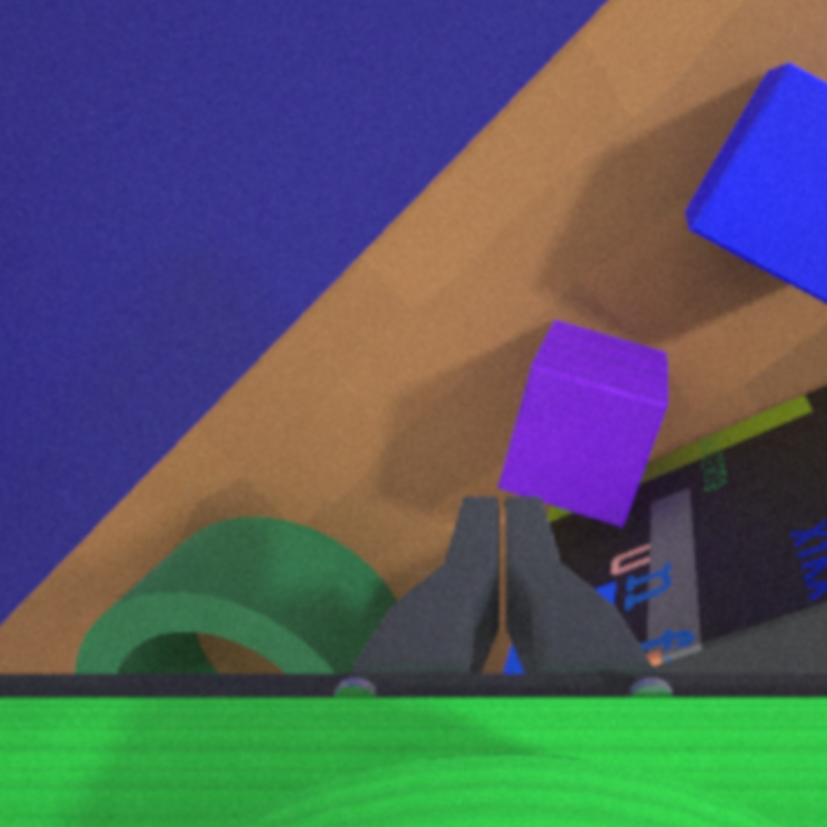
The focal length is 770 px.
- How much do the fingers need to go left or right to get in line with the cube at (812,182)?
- right by 66 mm
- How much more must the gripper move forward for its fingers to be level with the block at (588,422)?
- 51 mm
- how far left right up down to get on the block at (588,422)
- right by 21 mm, up by 0 mm
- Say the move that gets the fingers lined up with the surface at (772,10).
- right by 65 mm, up by 92 mm
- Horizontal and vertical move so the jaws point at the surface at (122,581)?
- left by 148 mm, down by 101 mm
